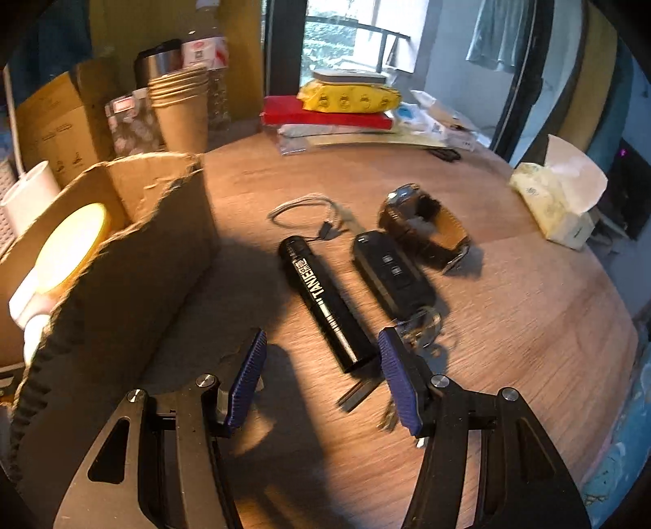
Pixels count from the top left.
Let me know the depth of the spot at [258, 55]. 27 centimeters
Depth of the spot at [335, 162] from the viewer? 26 centimeters
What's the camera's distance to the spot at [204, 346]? 12 centimeters
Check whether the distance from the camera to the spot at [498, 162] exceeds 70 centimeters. No
